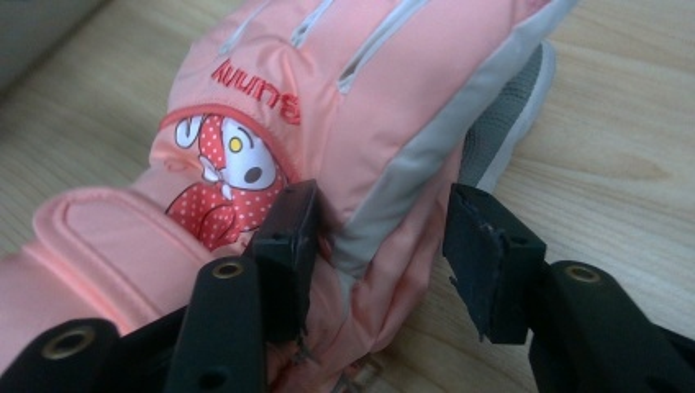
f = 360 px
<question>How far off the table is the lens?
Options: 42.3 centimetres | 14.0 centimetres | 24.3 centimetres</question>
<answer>14.0 centimetres</answer>
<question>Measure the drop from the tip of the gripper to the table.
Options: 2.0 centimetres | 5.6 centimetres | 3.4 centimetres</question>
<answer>3.4 centimetres</answer>
